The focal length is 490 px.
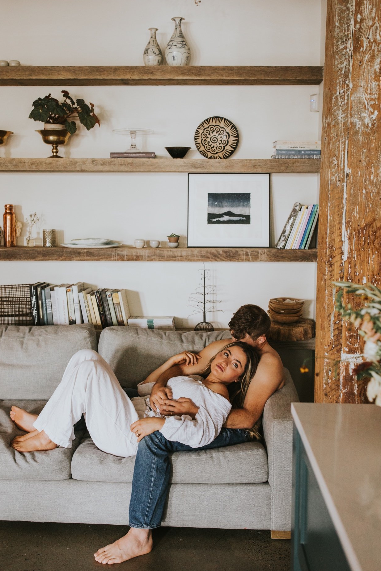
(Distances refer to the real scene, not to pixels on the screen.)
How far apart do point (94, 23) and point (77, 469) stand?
101 inches

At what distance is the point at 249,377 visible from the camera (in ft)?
7.49

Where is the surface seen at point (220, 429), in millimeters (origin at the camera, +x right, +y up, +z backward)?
(129, -624, -2152)

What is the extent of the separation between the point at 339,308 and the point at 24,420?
1.75 metres

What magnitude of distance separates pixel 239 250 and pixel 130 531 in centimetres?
160

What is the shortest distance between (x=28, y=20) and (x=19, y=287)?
5.45 ft

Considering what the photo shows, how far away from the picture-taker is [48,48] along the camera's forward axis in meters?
3.02

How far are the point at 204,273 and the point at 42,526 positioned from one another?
5.54 feet

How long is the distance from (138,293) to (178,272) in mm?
301

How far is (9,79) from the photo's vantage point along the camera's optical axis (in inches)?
115

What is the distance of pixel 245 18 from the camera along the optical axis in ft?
9.79

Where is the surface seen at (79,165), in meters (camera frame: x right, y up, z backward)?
(-0.66, 0.72, -2.91)

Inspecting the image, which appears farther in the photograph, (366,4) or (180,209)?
(180,209)

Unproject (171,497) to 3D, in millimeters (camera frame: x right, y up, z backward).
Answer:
(-79, -893, -2097)

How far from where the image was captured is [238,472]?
2.09m

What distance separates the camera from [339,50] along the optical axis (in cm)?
169

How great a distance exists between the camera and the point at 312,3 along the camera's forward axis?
296 cm

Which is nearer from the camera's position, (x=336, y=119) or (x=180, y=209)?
(x=336, y=119)

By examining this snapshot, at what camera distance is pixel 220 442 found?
215cm

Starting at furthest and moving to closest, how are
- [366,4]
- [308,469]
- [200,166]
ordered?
[200,166], [366,4], [308,469]

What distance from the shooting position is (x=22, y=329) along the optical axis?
2782mm

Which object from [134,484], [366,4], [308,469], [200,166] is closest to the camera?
[308,469]

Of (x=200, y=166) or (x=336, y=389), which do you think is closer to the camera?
(x=336, y=389)
